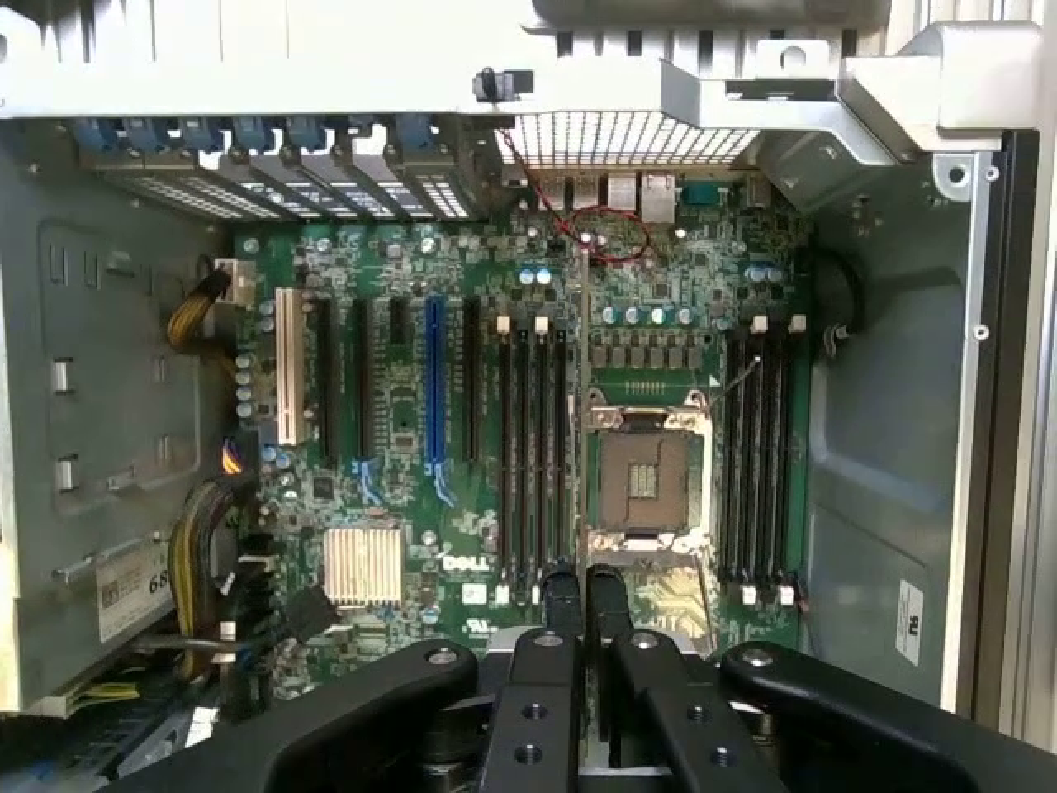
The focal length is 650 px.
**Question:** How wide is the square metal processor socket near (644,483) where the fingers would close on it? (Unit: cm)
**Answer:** 4.9 centimetres

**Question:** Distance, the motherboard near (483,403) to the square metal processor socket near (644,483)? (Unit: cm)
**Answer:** 10.1 centimetres

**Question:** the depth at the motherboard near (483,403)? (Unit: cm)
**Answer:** 36.7 centimetres

